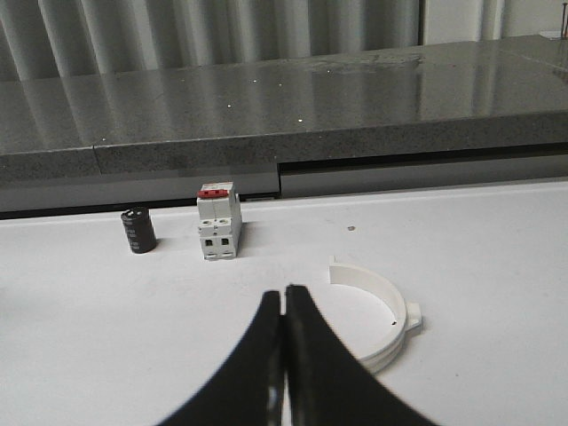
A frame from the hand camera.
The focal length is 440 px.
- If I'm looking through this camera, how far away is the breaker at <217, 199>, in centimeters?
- It's 46 centimeters away.
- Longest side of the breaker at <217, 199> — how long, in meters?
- I'd say 0.08 meters.
